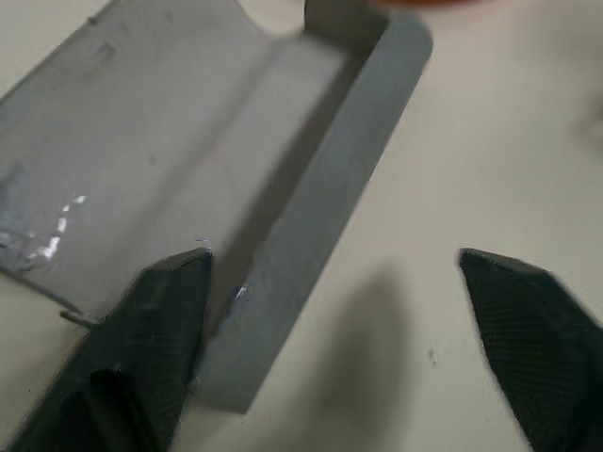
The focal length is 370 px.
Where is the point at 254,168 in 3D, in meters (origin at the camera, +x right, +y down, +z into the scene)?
(-0.018, -0.022, 0.141)

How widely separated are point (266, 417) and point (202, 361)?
3.6 centimetres

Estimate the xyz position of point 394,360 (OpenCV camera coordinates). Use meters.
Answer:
(0.028, 0.040, 0.111)

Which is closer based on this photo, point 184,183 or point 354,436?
point 354,436

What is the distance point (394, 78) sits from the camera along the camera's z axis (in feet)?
0.417

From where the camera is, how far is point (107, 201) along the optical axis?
0.441ft

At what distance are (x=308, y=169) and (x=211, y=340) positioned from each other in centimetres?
5.2

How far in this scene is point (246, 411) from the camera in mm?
89

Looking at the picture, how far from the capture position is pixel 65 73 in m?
0.119

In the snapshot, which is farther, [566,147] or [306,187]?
[566,147]

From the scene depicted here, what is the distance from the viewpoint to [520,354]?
73 millimetres

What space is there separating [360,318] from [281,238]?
0.040m

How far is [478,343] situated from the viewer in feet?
0.360

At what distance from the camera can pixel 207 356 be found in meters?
0.081

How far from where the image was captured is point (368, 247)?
12.6cm

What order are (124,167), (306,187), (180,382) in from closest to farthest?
(180,382) → (306,187) → (124,167)

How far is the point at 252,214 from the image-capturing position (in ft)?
0.435

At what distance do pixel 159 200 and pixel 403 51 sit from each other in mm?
103

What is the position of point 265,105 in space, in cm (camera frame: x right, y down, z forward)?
(-1.5, -5.1, 15.5)

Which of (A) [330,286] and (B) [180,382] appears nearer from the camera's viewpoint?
(B) [180,382]

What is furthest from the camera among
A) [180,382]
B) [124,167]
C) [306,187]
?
[124,167]

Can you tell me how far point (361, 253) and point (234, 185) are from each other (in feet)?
0.174

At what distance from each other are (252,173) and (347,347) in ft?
0.232
